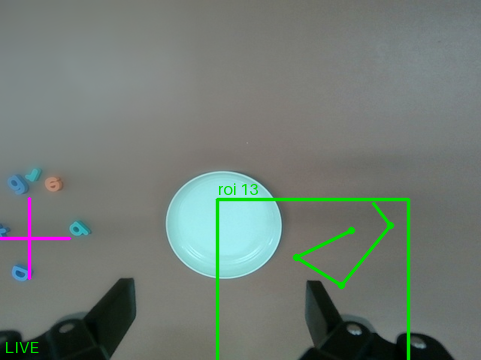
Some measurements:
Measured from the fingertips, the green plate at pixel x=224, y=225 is 35.7 cm away.
